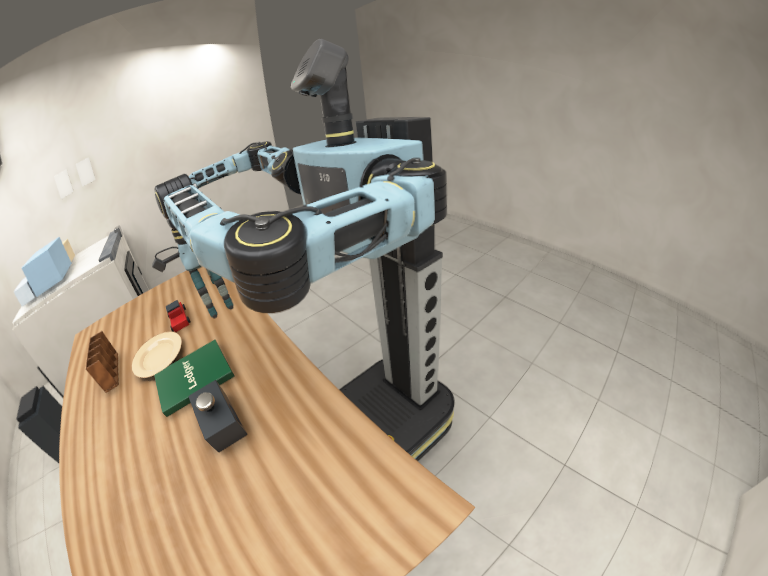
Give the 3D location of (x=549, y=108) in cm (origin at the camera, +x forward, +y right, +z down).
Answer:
(196.0, 138.0, -149.6)

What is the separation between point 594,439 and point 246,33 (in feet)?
12.377

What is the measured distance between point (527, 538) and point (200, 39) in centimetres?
376.1

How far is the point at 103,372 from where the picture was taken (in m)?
0.599

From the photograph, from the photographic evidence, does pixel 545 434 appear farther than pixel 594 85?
No

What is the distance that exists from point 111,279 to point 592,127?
3.545 meters

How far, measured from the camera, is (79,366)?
2.300ft

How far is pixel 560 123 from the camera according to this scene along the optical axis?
1.959 m

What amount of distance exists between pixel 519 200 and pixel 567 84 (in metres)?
1.212

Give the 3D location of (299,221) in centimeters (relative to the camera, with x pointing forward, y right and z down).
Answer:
(31.6, -9.2, -7.2)

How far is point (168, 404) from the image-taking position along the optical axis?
1.899ft

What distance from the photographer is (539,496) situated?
951 millimetres

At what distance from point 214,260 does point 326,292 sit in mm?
2016

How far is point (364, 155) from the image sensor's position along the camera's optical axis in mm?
495

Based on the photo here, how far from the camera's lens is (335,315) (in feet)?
6.839

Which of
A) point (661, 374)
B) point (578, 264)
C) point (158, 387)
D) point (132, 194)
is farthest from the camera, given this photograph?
point (578, 264)

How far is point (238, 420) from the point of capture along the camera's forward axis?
53.4 cm

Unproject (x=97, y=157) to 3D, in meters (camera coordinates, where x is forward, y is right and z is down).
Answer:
(1.443, -2.223, -1.012)

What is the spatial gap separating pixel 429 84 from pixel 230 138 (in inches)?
81.39

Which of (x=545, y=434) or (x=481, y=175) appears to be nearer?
(x=545, y=434)

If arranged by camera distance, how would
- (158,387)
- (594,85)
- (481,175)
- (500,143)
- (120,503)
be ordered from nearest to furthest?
(120,503) < (158,387) < (594,85) < (500,143) < (481,175)

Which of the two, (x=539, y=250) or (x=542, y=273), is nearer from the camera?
(x=542, y=273)

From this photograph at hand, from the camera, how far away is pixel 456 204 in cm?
325.4
